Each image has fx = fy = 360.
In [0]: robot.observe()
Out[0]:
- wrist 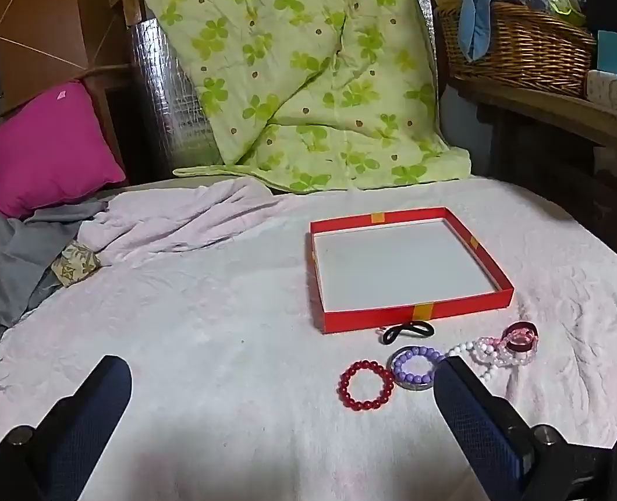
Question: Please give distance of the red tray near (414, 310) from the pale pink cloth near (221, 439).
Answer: About 270 mm

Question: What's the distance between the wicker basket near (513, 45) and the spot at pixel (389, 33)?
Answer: About 434 mm

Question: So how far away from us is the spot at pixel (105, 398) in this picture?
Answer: About 83 mm

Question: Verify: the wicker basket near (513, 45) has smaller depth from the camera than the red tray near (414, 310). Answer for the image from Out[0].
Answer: No

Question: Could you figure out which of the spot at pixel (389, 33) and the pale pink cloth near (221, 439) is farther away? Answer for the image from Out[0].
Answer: The spot at pixel (389, 33)

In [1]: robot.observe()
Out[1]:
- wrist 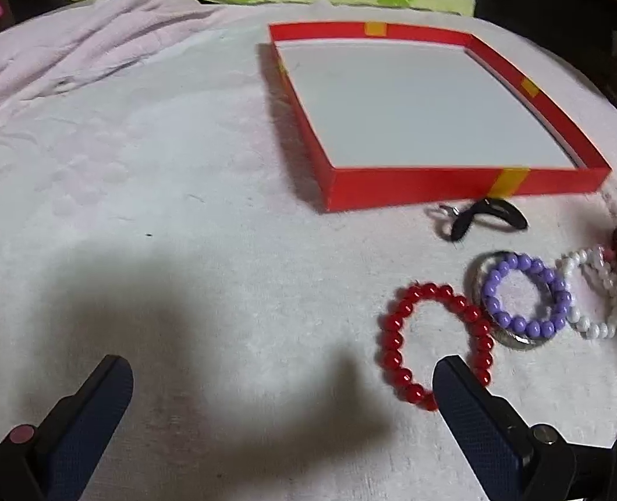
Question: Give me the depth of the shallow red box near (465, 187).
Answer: About 207 mm

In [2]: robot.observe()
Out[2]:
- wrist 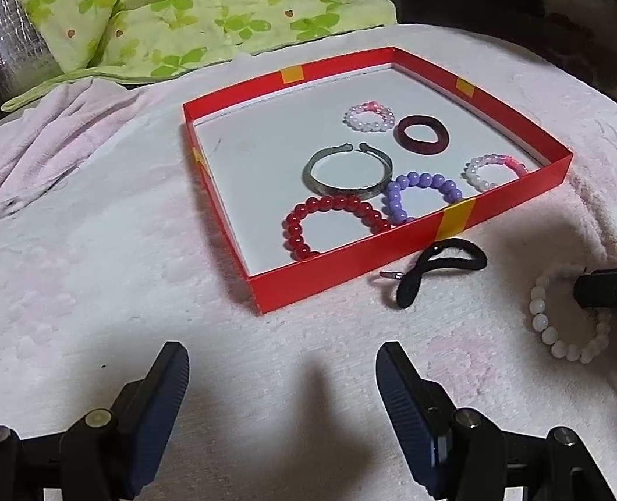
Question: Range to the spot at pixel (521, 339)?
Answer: About 164 mm

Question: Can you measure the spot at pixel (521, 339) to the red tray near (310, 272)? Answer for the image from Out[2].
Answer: About 122 mm

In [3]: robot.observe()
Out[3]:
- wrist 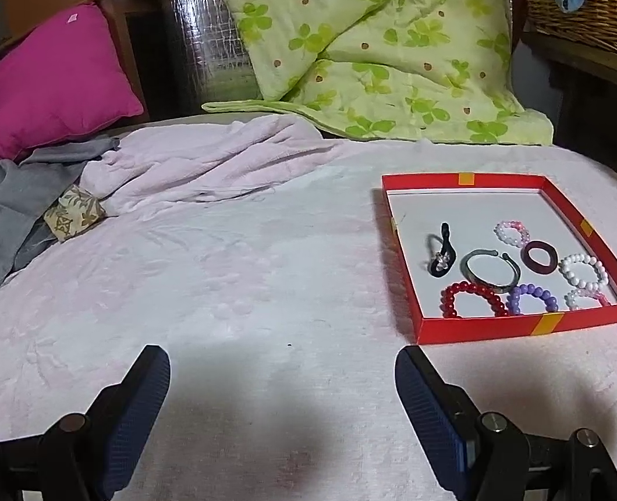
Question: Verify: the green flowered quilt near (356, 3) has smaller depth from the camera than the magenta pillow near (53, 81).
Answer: No

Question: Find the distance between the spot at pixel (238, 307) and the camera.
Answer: About 345 mm

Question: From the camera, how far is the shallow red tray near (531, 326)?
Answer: About 263 mm

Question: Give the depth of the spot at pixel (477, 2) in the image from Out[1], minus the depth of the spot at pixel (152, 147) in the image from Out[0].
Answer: -299 mm

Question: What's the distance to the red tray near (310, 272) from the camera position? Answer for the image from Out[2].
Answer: About 183 mm

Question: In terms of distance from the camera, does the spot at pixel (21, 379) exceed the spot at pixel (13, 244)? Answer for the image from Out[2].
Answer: No

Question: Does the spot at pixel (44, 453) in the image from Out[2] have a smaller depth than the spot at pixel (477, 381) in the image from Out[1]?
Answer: Yes

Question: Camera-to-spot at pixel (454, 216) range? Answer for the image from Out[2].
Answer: About 198 mm

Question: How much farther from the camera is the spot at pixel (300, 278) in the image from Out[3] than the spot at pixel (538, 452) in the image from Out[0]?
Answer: 315 mm

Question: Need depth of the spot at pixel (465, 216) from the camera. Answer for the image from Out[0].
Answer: About 681 mm

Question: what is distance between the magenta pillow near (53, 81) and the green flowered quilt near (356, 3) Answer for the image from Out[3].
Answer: About 741 mm

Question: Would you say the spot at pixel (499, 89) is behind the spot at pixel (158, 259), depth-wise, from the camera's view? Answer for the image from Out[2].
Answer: Yes

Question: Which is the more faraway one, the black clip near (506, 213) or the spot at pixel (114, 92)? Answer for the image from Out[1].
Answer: The spot at pixel (114, 92)

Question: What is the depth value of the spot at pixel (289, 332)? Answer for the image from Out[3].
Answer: About 317 mm

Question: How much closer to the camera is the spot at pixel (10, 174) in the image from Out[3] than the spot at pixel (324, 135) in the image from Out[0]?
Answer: 522 mm

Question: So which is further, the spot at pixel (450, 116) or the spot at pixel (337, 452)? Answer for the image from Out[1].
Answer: The spot at pixel (450, 116)

